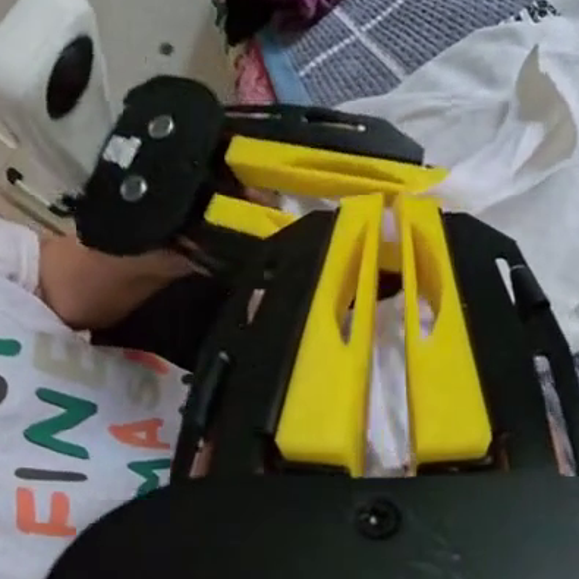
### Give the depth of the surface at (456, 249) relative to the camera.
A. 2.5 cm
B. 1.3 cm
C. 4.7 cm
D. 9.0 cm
D

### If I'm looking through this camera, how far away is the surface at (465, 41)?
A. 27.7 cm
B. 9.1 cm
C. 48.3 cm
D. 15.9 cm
A

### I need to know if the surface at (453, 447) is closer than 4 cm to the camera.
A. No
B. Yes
A

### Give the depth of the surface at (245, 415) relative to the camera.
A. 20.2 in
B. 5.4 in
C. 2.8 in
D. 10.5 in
C

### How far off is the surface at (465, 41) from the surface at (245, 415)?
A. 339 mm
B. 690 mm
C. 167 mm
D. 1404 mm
A

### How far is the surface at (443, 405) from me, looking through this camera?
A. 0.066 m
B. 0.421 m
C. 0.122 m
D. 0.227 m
A

